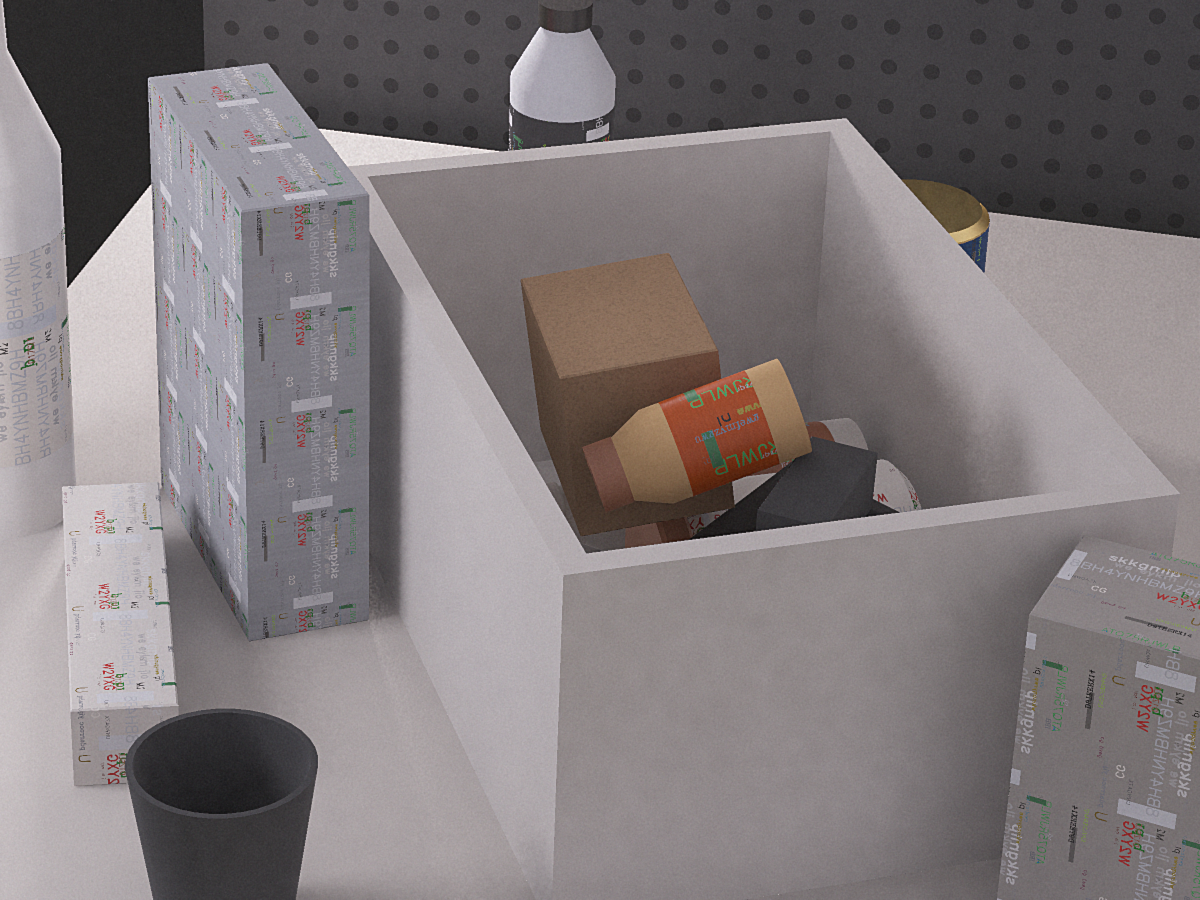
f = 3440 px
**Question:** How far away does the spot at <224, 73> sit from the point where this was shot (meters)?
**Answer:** 1.60 meters

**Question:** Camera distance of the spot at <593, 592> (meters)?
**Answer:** 1.32 meters

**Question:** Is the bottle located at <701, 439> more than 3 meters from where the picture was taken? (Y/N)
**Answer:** N

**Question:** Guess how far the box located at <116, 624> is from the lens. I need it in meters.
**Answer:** 1.52 meters

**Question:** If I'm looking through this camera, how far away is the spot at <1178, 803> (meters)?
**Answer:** 1.33 meters

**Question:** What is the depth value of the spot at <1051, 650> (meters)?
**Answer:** 1.33 meters

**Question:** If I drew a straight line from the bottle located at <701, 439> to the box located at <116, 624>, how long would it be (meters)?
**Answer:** 0.27 meters

